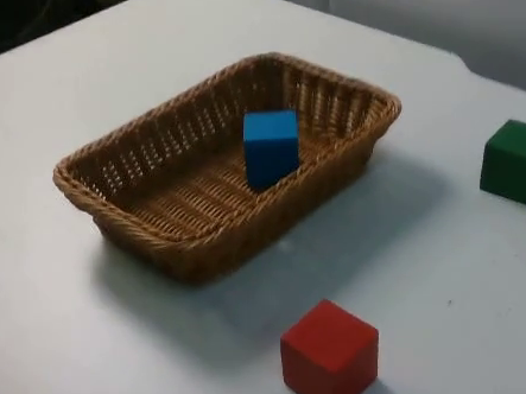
Of the blue cube located at (270, 132) or the green cube located at (520, 153), which one would someone be wrong to call the one on the right in this photo? the blue cube
Which image direction, left or right, takes a centred tool toward the green cube located at (520, 153)? right
If the robot must push one through a tight opening, which is the safer choice, the green cube located at (520, 153) or the wicker basket located at (162, 186)? the green cube
If you resized a life-size image of the green cube located at (520, 153) to match the actual dimensions of the wicker basket located at (162, 186), would you be enlarging it? yes
